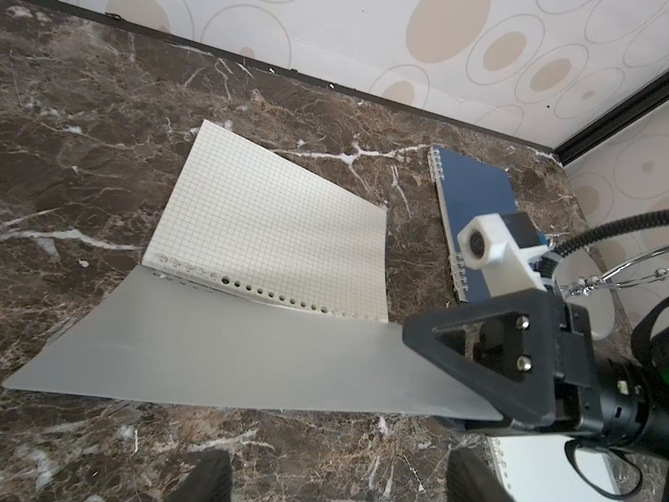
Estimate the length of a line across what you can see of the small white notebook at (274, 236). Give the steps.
True span ≈ 21.5 cm
Opposite edges: (172, 191), (385, 286)
Span in pixels = √((385 - 172)² + (286 - 191)²) = 233 px
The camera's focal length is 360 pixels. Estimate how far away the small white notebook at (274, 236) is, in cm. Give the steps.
Depth = focal length × true span / span in pixels = 360 × 21.5 / 233 = 33.2 cm
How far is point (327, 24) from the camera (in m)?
0.421
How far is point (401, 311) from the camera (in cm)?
37.5
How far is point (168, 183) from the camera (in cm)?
30.5
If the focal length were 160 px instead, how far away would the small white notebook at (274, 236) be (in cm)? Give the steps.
Depth = focal length × true span / span in pixels = 160 × 21.5 / 233 = 14.8 cm
